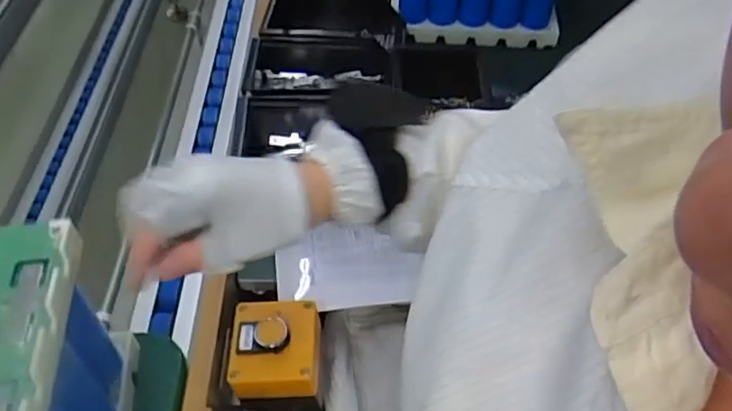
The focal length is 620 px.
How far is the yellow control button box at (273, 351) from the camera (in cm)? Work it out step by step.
Endpoints: (273, 301), (273, 400)
True size ≈ 8.7 cm
Size in the image = 400 - 301 = 99 px
Depth = focal length × true size / size in the image = 620 × 8.7 / 99 = 54.5 cm
